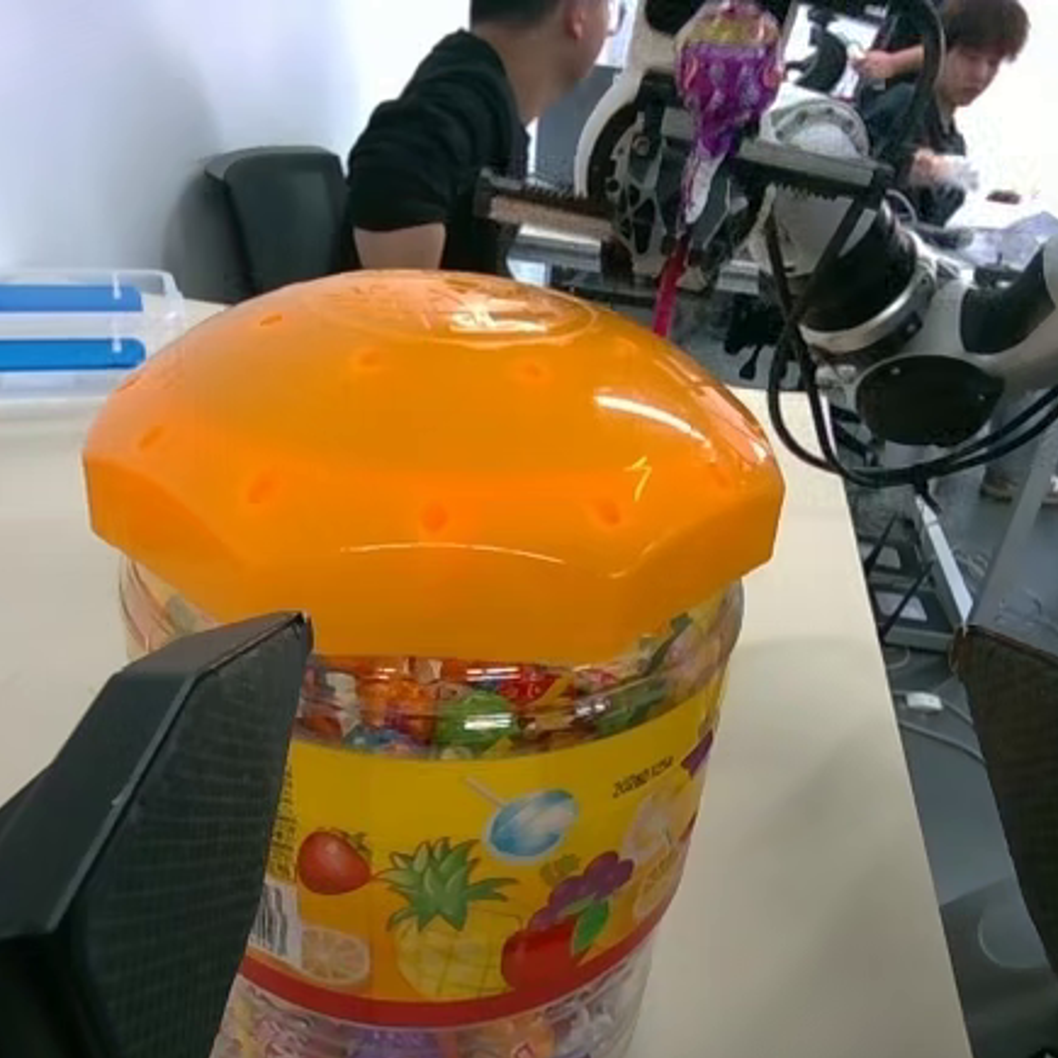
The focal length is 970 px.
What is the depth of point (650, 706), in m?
0.169
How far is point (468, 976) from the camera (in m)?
0.185
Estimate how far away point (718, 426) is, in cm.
17.2
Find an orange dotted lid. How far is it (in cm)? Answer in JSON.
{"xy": [468, 468], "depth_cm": 14.7}
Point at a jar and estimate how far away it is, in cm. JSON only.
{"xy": [502, 747], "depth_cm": 15.6}
